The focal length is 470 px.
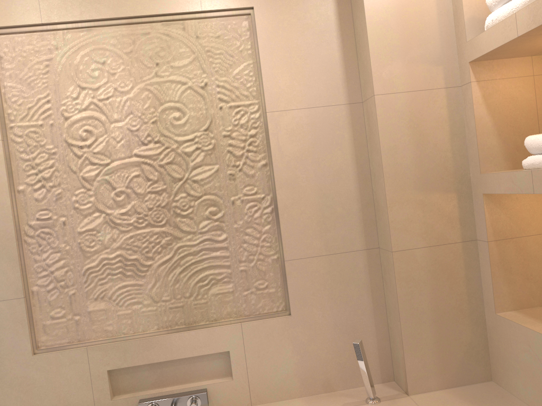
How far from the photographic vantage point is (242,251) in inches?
79.5

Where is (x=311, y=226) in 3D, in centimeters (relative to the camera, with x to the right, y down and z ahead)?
(17, 10, 202)

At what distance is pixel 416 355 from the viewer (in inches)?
76.2

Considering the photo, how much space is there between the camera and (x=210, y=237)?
2001 millimetres

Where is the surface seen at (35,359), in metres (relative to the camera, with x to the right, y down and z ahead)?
(-0.96, 0.64, 1.91)

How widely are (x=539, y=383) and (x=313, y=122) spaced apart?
1.30 m

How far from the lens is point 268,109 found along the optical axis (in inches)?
78.4

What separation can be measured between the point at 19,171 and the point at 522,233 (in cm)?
205

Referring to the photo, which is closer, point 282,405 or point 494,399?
point 494,399

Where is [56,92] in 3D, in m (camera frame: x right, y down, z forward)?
(-0.88, -0.45, 1.92)

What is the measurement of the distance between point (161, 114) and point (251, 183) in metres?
0.48

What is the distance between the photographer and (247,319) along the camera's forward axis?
6.62ft

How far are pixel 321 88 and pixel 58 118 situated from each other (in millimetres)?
1099

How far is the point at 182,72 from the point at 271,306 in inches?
42.1

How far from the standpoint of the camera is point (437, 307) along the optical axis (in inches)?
76.4

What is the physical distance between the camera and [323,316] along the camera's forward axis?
204 centimetres

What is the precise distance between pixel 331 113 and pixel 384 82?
25 centimetres

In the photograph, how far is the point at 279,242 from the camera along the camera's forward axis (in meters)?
2.03

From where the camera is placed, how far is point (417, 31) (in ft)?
6.25
